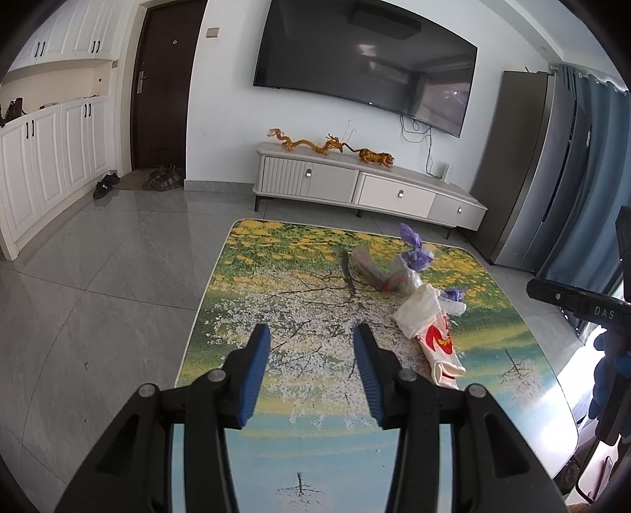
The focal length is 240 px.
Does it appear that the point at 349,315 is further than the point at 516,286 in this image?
No

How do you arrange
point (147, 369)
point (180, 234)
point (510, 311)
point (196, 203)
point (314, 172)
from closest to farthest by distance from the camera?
point (510, 311), point (147, 369), point (180, 234), point (314, 172), point (196, 203)

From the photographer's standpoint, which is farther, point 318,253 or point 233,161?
point 233,161

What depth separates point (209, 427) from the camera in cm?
5.1

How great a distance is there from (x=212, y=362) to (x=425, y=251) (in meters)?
0.378

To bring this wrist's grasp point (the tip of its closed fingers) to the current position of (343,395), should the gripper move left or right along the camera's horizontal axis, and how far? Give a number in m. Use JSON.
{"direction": "right", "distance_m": 0.032}

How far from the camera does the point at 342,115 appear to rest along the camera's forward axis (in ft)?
4.634

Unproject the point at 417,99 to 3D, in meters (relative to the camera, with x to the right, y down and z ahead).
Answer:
(0.743, -1.176, 1.296)

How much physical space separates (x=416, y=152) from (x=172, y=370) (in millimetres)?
2001

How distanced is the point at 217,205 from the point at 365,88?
1.277 m

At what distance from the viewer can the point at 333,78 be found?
1.212 m

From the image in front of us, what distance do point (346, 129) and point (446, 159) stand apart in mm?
891

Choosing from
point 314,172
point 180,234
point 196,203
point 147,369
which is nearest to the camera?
point 147,369

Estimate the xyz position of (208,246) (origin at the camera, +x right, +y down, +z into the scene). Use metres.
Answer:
(-0.530, -0.102, 1.156)

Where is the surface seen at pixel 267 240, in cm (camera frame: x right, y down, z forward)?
(-8.0, -4.6, 43.0)

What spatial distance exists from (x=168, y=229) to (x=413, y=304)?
4.461ft

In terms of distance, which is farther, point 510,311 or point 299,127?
point 299,127

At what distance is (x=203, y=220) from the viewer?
1.348m

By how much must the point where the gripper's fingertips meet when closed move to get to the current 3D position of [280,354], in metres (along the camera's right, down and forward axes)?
(-0.035, 0.062, 0.119)

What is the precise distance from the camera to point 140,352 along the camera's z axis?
24.77 inches

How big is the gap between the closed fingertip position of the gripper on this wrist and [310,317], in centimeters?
17.4

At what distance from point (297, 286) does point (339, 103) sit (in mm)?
1526

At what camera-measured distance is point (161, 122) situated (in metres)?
1.736

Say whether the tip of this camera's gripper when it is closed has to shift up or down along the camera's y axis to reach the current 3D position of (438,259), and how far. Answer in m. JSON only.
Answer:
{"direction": "up", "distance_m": 0.049}

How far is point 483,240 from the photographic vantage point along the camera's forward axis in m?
1.668

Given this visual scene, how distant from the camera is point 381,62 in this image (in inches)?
44.72

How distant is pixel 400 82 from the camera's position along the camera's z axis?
122.3 centimetres
